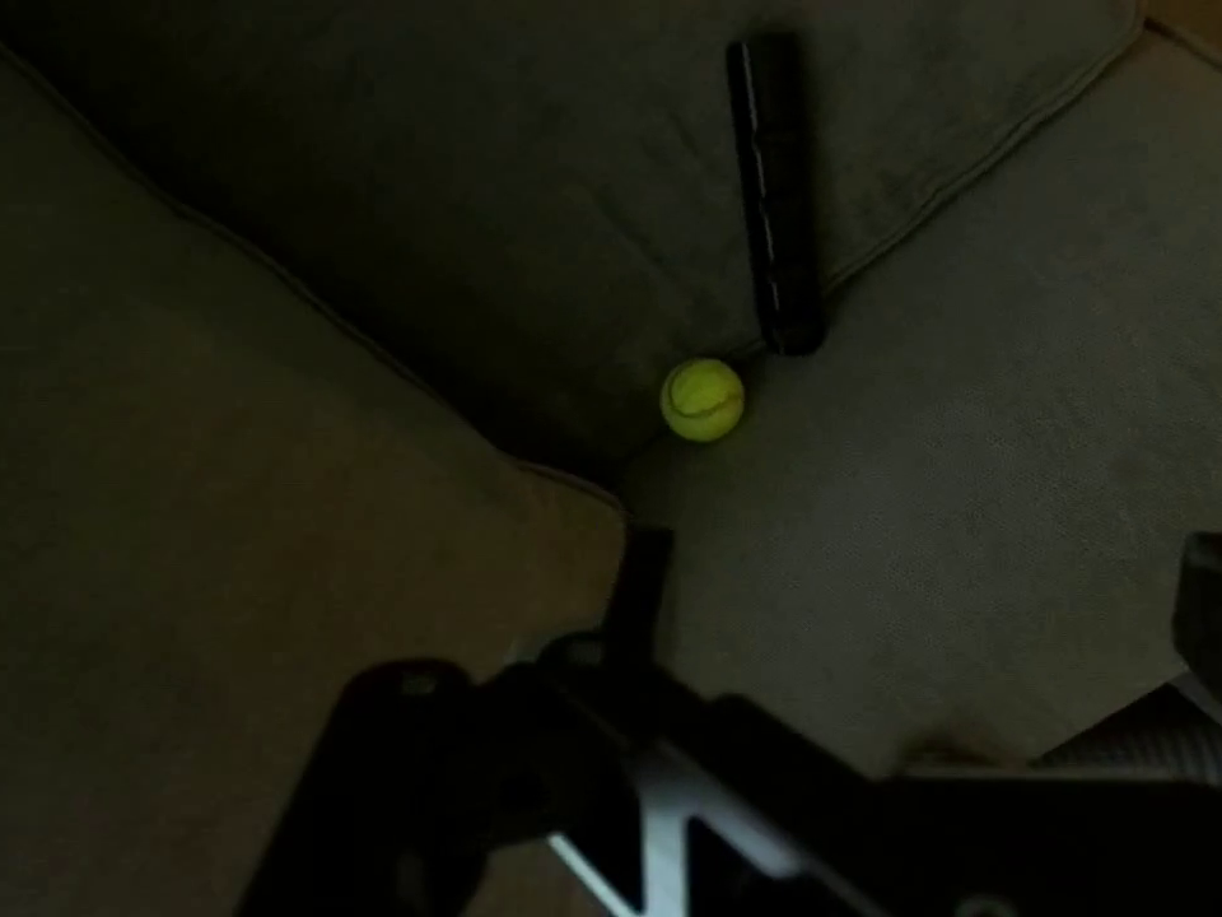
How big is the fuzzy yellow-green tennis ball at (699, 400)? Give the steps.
Real span ≈ 6.3 cm
Endpoints: (660, 400), (745, 400)
Span in the image = 745 − 660 = 85 px
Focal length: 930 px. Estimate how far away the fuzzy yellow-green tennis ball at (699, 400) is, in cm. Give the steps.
Depth = focal length × real span ÷ span in the image = 930 × 6.3 ÷ 85 = 68.9 cm
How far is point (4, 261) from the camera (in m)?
0.421
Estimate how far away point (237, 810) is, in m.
0.405
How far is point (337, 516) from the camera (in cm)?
49.5
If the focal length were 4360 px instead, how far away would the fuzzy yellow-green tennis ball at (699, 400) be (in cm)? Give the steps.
Depth = focal length × real span ÷ span in the image = 4360 × 6.3 ÷ 85 = 323.2 cm
